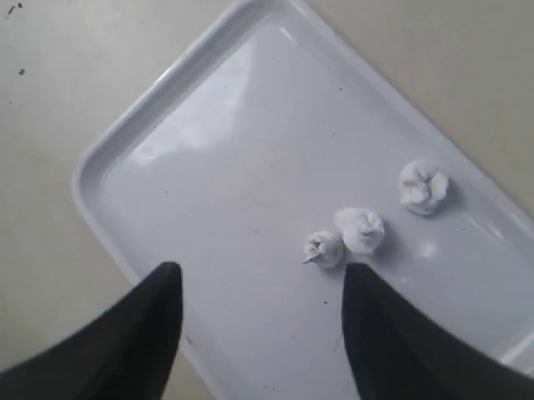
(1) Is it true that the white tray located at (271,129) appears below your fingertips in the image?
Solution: Nope.
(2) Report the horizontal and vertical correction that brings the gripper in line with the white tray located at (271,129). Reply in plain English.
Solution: Getting the TCP in line with the white tray takes 0.005 metres right and 0.016 metres up.
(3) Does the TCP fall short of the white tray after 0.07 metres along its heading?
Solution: Yep
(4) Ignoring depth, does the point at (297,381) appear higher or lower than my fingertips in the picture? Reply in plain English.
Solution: The point at (297,381) is lower in the picture.
